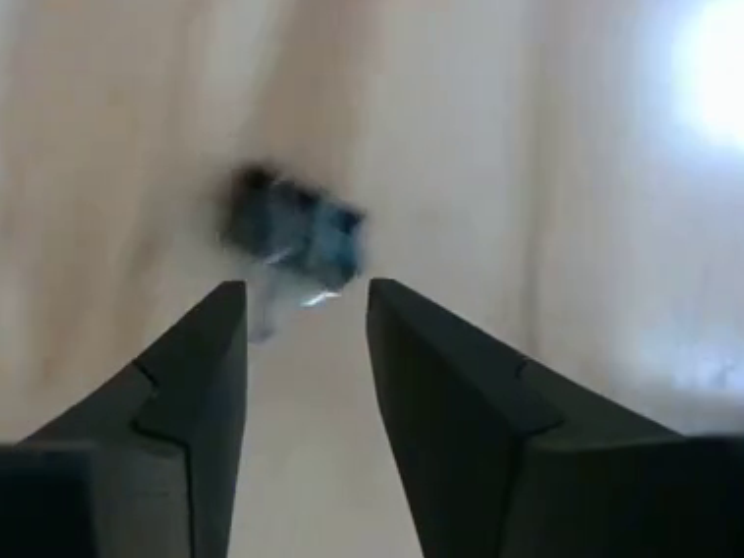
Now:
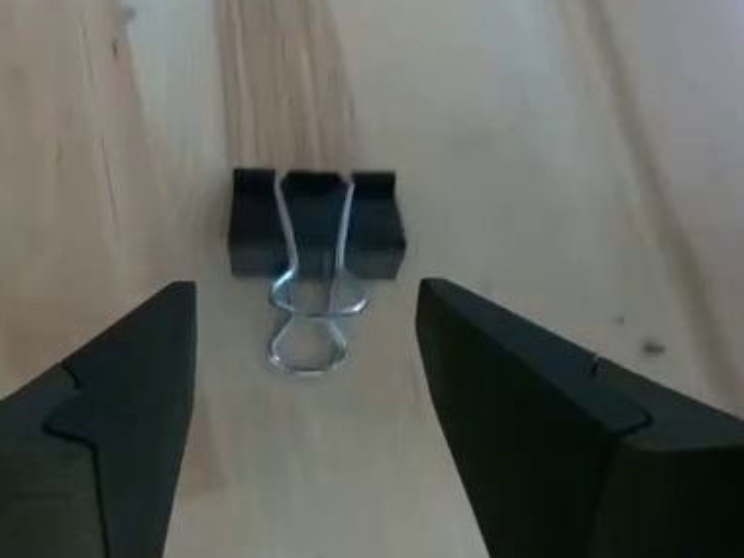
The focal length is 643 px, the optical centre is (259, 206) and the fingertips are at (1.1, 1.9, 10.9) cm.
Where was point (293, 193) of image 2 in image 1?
[283, 198]
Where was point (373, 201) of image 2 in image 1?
[347, 228]
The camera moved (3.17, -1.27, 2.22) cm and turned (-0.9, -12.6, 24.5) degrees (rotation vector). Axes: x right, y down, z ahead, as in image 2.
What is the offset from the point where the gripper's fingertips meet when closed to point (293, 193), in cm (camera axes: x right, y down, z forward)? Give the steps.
Match in image 1: (283, 198)
Lens distortion: small
Corrected for the turn = (283, 198) rotated by (0.9, 12.6, -24.5) degrees = (416, 148)
Shift in x = 416 - 293 = 123 px
Pixels from centre = 416 - 259 = 157 px
Depth = (focal length * move right - pixels from centre * move ahead) / shift = (643 * 3.17 - 157 * 2.22) / 123 = (2038.31 - 348.54) / 123 = 1689.77 / 123 = 13.7 cm
Right of the camera = (x - centre x) * depth / focal length = (293 - 259) * 13.7 / 643 = 0.7 cm
Down from the camera = (y - centre y) * depth / focal length = (193 - 206) * 13.7 / 643 = -0.3 cm
Offset = (right, down, depth) - fingertips = (0.7, -0.3, 13.7) - (1.1, 1.9, 10.9) = (-0.4, -2.2, 2.8) cm
Between the fingers? no
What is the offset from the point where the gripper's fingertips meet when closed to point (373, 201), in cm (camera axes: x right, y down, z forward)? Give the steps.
Match in image 1: (347, 228)
Lens distortion: small
Corrected for the turn = (347, 228) rotated by (0.9, 12.6, -24.5) degrees = (493, 147)
Shift in x = 493 - 373 = 120 px
Pixels from centre = 493 - 259 = 234 px
Depth = (focal length * move right - pixels from centre * move ahead) / shift = (643 * 3.17 - 234 * 2.22) / 120 = (2038.31 - 519.48) / 120 = 1518.83 / 120 = 12.7 cm
Right of the camera = (x - centre x) * depth / focal length = (373 - 259) * 12.7 / 643 = 2.3 cm
Down from the camera = (y - centre y) * depth / focal length = (201 - 206) * 12.7 / 643 = -0.1 cm
Offset = (right, down, depth) - fingertips = (2.3, -0.1, 12.7) - (1.1, 1.9, 10.9) = (1.2, -2.0, 1.8) cm
Between the fingers? no
